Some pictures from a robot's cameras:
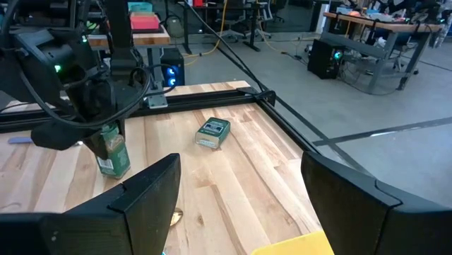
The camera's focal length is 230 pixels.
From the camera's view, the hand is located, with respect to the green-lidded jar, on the right.
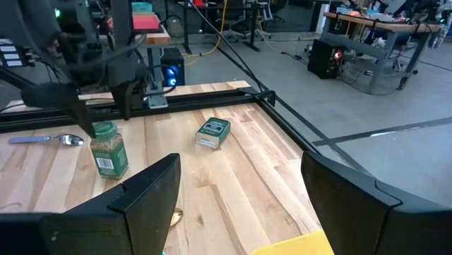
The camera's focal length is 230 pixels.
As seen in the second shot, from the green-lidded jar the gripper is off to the right.
